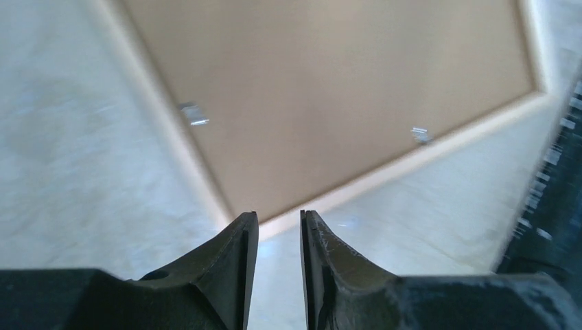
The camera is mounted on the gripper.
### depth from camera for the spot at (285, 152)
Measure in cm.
26.3 centimeters.

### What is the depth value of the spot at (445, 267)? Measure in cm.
31.4 centimeters.

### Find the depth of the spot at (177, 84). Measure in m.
0.238 meters.

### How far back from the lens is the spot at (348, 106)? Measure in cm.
26.2 centimeters.

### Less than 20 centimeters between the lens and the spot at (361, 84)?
No.

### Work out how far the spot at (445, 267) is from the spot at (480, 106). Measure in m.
0.170 meters.

